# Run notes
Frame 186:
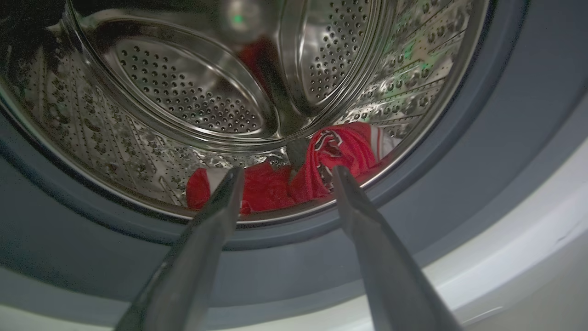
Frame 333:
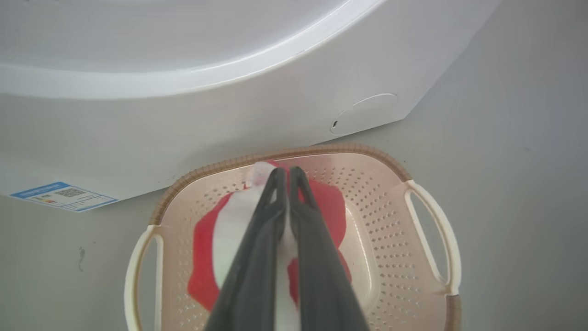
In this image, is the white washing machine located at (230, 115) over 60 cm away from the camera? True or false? False.
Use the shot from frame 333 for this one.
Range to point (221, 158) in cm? 36.1
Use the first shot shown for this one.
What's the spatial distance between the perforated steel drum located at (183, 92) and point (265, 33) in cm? 19.1
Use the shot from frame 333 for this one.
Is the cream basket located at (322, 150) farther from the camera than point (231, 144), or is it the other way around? point (231, 144)
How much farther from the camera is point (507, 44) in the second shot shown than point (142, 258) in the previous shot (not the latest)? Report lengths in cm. 39.8
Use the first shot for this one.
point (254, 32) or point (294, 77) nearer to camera point (254, 32)
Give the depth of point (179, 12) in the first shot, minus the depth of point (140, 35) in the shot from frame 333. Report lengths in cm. 17.9
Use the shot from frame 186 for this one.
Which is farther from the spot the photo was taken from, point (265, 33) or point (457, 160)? point (265, 33)
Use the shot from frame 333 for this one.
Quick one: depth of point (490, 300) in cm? 34.1
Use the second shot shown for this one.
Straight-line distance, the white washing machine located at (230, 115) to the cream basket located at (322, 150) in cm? 12.2
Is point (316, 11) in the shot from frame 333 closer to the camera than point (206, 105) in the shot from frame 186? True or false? True.
